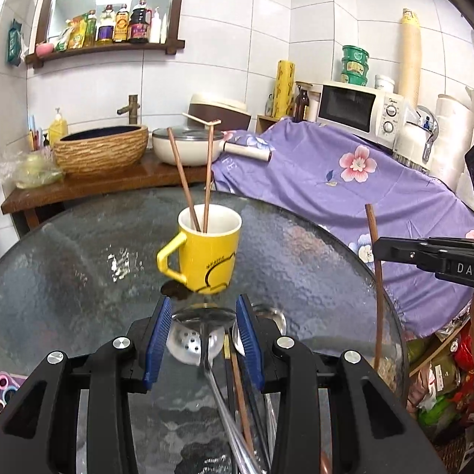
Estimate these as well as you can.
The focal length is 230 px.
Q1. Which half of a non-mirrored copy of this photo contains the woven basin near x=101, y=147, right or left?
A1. left

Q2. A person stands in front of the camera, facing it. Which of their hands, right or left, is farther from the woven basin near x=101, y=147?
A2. left

